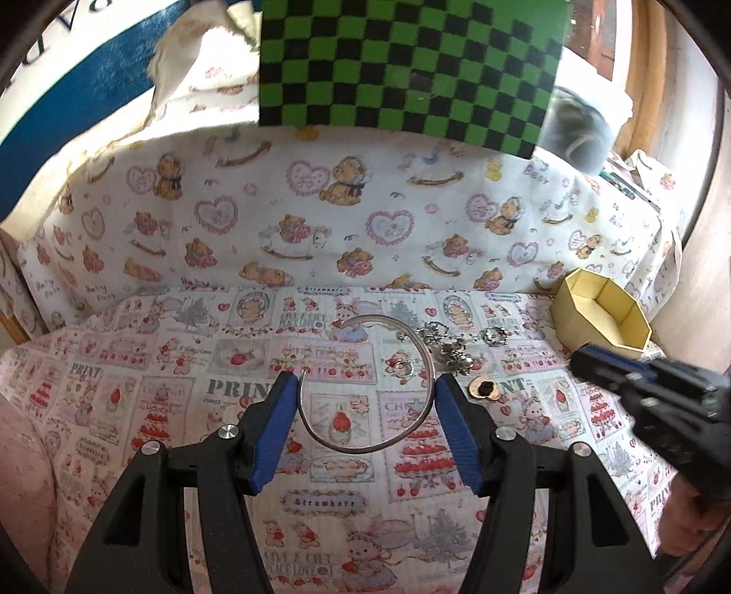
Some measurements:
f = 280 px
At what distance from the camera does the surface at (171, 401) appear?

Its depth is about 0.145 m.

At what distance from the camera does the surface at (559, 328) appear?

Its depth is about 0.225 m.

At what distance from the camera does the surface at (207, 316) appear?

Its depth is about 0.200 m.

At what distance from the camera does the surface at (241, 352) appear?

Its depth is about 0.180 m.

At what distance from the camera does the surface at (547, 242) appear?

Its depth is about 0.219 m.

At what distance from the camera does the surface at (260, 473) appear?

Its depth is about 0.062 m.

